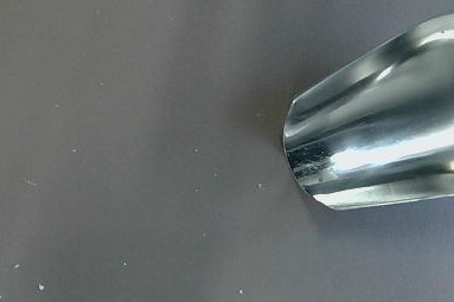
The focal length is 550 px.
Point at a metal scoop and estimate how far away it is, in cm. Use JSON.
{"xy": [451, 110], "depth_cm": 29.6}
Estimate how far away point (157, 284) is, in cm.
32.1
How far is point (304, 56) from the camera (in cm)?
33.5
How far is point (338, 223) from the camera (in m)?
0.322
